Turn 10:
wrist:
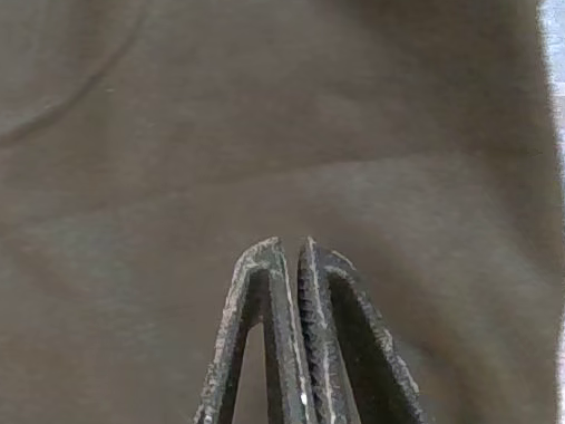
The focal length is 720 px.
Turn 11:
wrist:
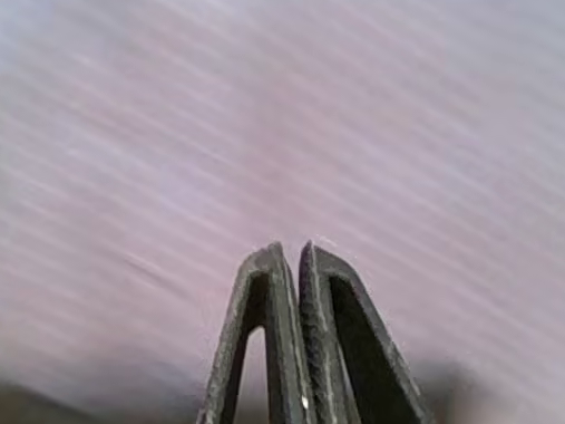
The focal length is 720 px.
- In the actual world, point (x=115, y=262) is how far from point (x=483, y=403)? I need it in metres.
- 0.149 m
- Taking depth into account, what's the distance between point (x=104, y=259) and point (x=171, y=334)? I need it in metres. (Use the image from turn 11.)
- 0.035 m
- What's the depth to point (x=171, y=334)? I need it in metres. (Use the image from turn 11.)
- 0.251 m
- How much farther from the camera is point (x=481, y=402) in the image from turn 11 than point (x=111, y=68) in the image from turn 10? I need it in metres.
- 0.106 m
